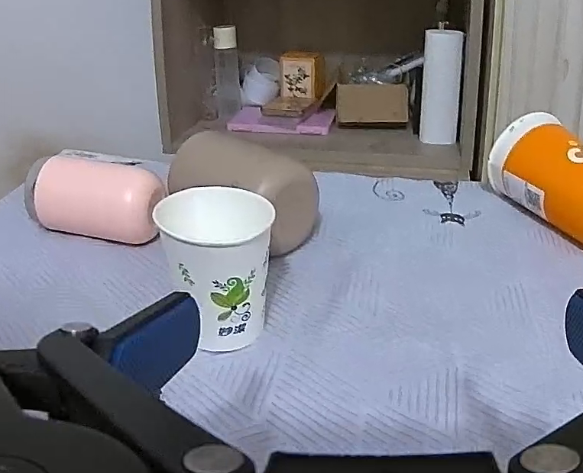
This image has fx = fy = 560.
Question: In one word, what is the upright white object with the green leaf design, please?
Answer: Cup

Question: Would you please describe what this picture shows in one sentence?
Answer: A robot gripper is in front of a table covered with a pale cloth, where a white paper cup stands upright among pink, taupe and orange containers lying on their sides, with an open wooden cabinet of assorted items behind.

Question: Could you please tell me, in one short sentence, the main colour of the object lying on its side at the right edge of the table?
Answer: It is orange.

Question: Depth check: is the orange cup at (571,193) in front of the surface at (17,127) from the camera's point of view? True or false?
Answer: True

Question: Could you check which is nearer to the camera, the surface at (203,181) or the white paper cup at (220,262)?
Answer: The white paper cup at (220,262)

